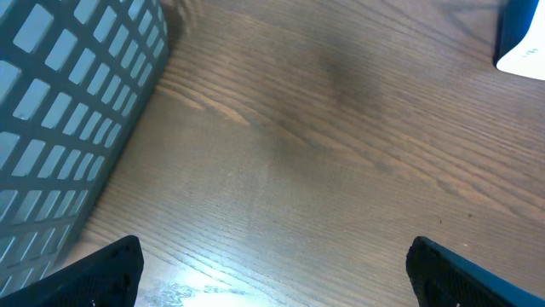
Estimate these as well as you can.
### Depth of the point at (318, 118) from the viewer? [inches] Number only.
13.7

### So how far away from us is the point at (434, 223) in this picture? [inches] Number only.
13.0

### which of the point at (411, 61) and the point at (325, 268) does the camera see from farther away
point at (411, 61)

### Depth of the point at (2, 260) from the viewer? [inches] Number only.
8.0

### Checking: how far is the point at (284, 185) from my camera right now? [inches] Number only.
13.1

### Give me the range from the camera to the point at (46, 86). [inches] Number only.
6.9

